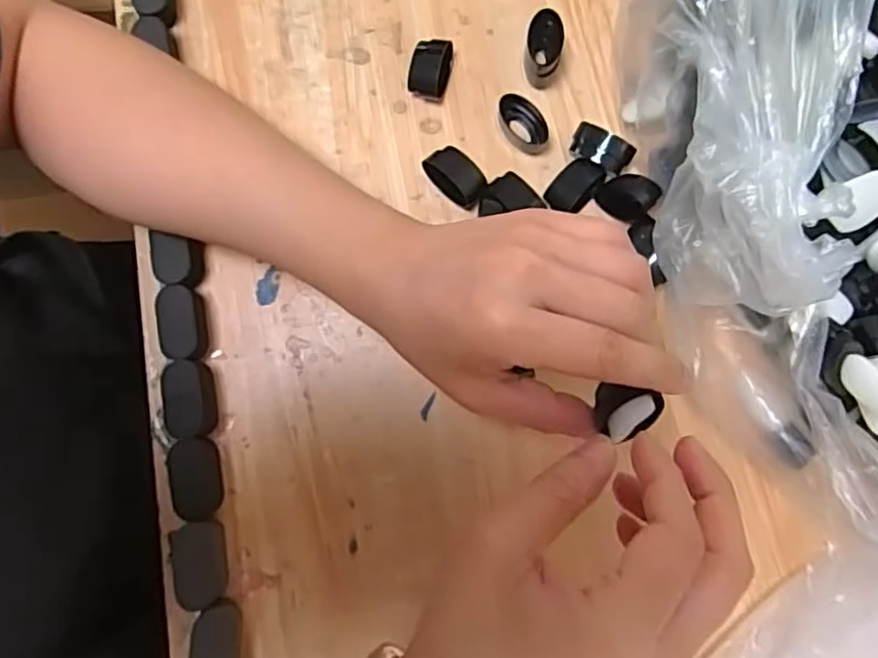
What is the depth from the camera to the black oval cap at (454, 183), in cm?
35.2
